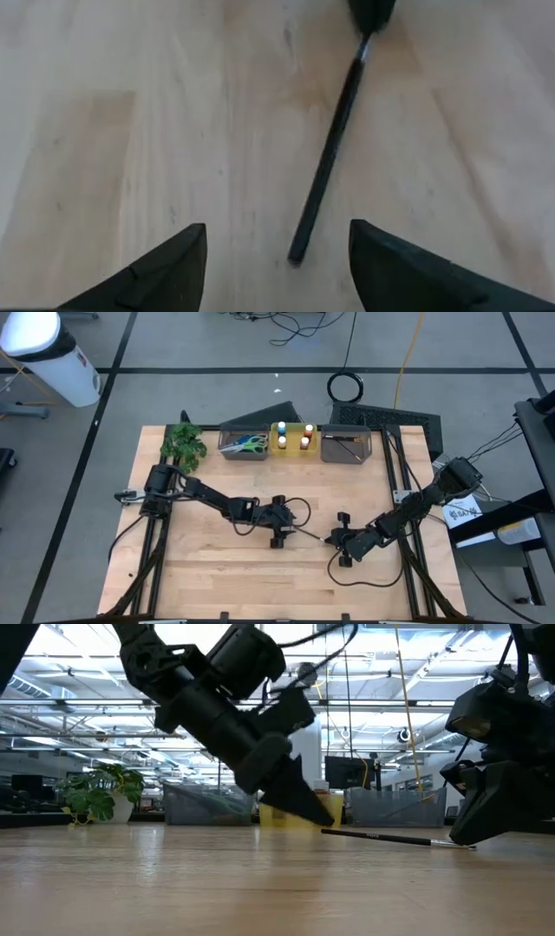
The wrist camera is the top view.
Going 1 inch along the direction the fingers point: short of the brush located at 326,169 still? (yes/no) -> Yes.
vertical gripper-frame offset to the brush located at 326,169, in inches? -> Up 0.3 inches.
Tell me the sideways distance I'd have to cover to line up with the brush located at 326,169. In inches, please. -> Right 0.9 inches.
